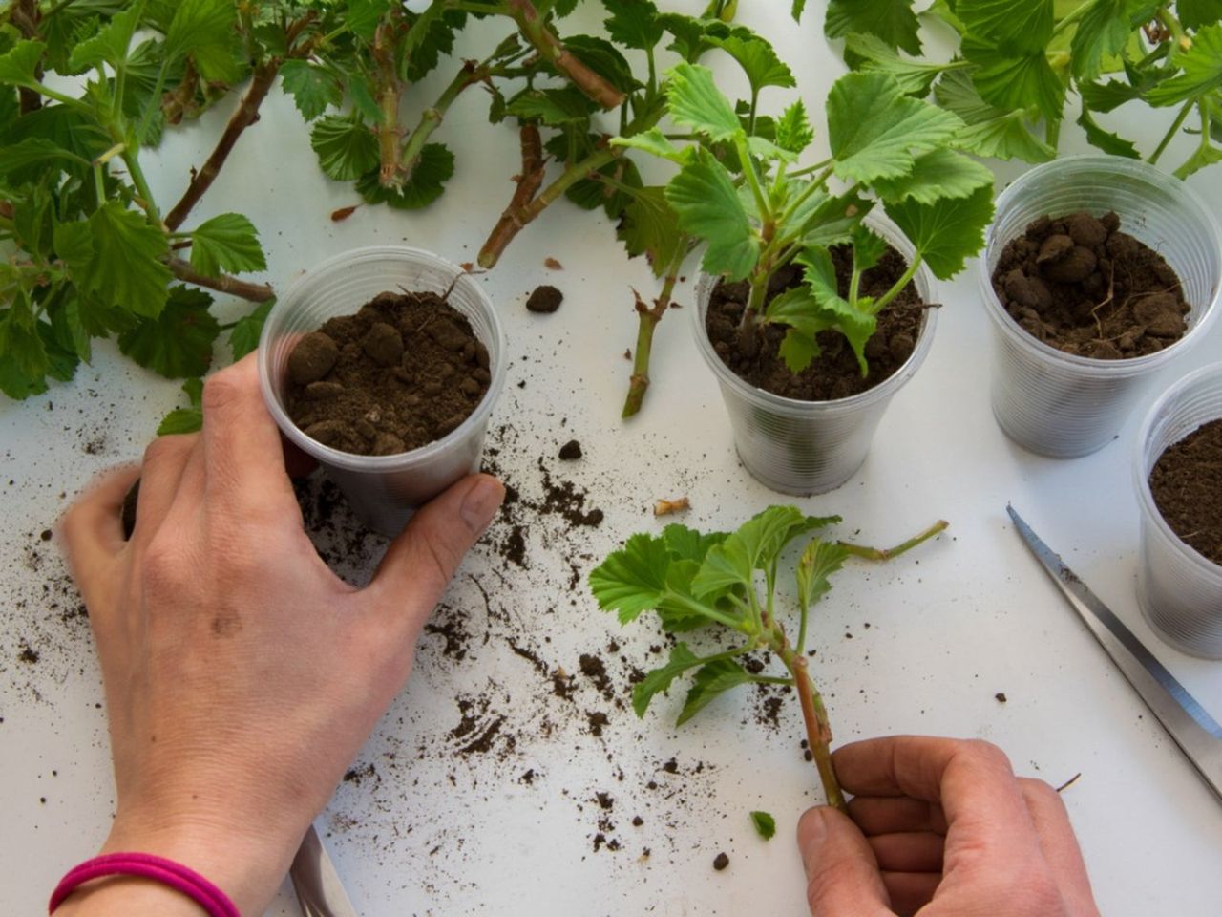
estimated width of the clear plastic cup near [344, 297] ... 7.0cm
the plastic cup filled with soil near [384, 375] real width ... 6.9cm
